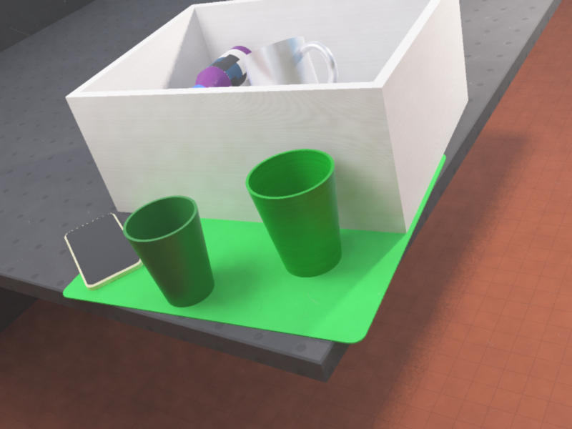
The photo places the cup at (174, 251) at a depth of 64 centimeters.
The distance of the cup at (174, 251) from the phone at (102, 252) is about 20 centimeters.
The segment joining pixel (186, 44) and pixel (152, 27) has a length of 66 centimeters.
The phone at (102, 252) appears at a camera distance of 80 centimeters.
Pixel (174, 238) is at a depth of 63 centimeters.
